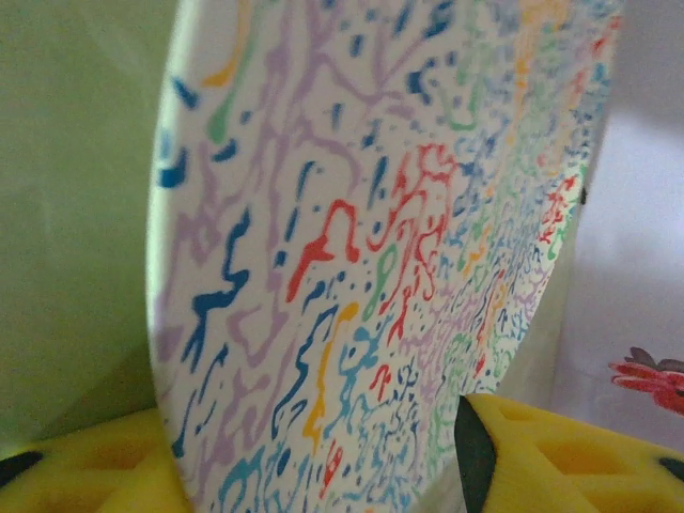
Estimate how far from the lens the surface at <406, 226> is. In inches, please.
4.3 inches.
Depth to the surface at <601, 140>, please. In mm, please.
278 millimeters.
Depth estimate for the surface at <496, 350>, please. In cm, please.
21.2 centimeters.
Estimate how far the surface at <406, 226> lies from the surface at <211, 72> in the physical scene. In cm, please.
7.0 centimeters.
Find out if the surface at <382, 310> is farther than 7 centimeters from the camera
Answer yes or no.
Yes.
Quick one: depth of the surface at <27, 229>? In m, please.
0.053 meters.
